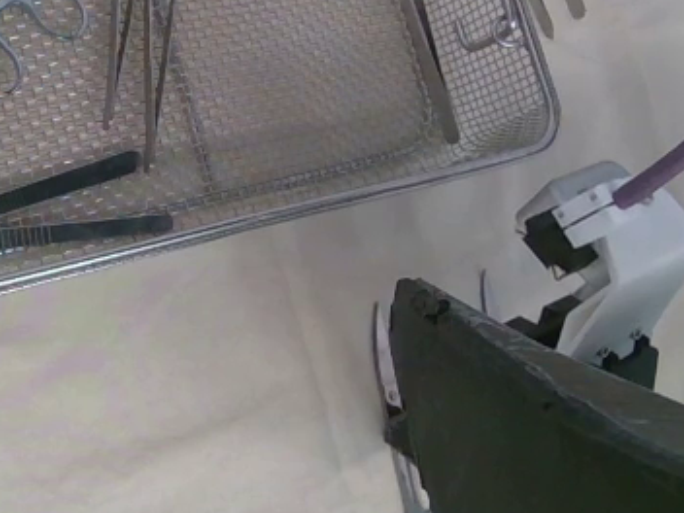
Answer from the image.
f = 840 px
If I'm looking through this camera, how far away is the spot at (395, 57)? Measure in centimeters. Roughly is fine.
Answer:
It's 49 cm away.
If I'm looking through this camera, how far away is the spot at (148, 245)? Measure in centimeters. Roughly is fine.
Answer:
It's 31 cm away.
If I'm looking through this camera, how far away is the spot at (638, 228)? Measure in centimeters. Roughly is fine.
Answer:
It's 32 cm away.
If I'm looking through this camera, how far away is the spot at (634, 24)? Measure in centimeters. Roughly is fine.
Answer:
It's 61 cm away.
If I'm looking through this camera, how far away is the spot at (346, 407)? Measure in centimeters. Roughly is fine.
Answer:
It's 43 cm away.
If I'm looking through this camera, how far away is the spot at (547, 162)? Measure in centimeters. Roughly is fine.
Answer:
It's 54 cm away.
